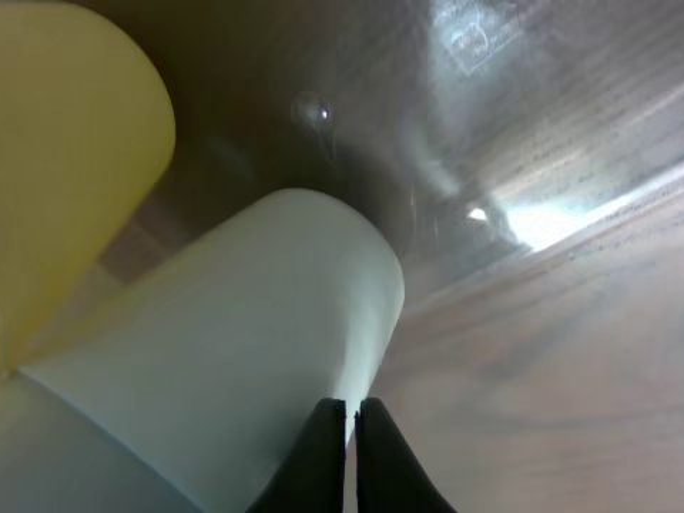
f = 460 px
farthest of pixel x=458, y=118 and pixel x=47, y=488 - pixel x=458, y=118
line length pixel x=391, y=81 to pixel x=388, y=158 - 2 cm
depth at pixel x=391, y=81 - 13 cm
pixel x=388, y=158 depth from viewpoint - 14 cm
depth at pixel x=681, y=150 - 12 cm
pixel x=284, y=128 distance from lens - 14 cm
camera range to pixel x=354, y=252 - 13 cm
